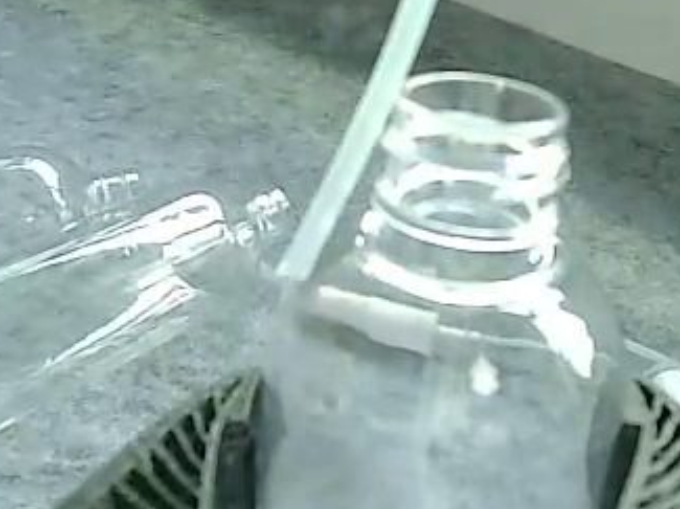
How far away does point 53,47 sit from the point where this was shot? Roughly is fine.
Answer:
41 centimetres
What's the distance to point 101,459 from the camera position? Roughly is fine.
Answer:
25 centimetres
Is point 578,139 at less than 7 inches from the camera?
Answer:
no
